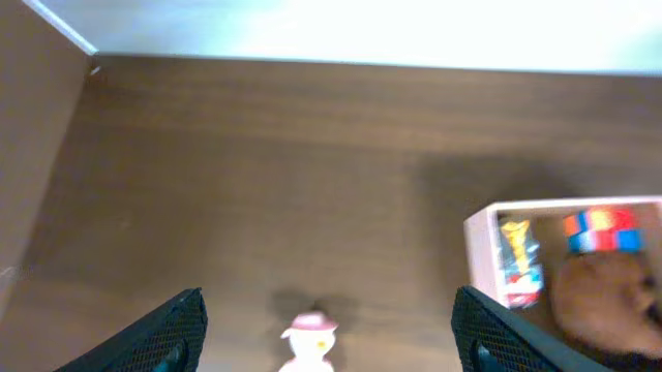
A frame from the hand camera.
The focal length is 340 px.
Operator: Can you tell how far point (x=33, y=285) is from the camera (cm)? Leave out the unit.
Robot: 53.1
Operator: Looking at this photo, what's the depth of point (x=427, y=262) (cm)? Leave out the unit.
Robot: 46.9
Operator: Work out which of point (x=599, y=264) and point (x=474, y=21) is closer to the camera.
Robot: point (x=599, y=264)
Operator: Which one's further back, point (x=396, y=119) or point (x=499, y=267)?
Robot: point (x=396, y=119)
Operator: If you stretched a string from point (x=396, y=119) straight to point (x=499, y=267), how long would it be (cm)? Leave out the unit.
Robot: 26.9
